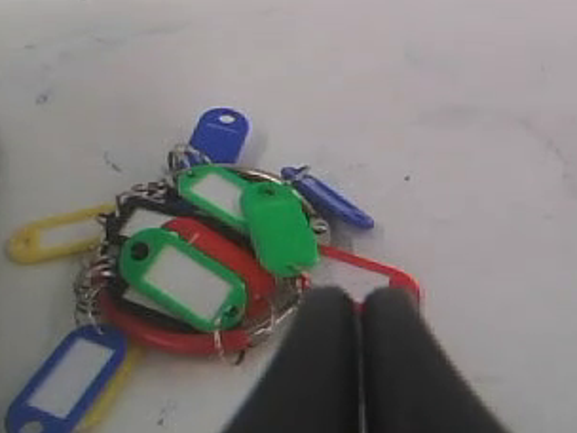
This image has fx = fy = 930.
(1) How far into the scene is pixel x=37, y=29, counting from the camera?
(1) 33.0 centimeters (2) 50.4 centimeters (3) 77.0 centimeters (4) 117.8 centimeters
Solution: 2
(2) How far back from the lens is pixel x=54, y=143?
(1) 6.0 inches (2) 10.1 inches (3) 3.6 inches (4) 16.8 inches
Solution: 4
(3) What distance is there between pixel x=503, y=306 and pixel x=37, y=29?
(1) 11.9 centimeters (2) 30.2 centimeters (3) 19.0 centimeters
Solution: 2
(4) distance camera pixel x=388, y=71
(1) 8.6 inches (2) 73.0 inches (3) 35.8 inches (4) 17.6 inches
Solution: 4
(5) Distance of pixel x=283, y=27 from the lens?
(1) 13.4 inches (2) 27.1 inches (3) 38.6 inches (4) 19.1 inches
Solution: 4
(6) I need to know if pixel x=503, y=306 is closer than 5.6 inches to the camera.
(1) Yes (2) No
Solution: 2
